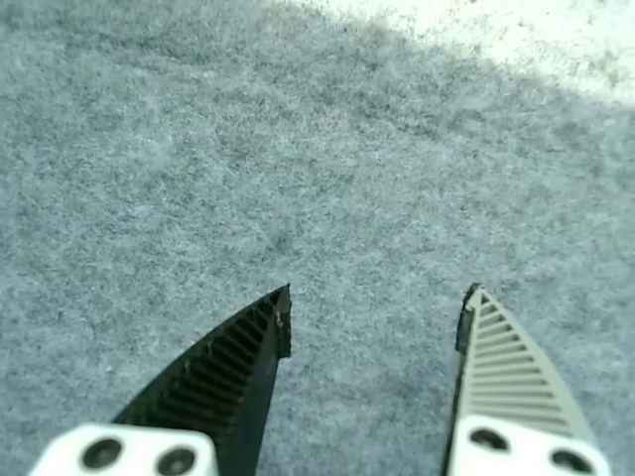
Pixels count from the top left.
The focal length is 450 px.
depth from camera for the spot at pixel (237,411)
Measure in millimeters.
85 mm
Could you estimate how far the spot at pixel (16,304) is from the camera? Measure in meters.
0.152 m
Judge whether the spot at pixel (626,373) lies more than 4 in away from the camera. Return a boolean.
true
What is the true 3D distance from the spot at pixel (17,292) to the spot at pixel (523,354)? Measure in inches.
6.2 in
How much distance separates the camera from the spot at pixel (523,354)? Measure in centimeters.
10.0 cm
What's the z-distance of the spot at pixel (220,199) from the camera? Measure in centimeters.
14.8 cm
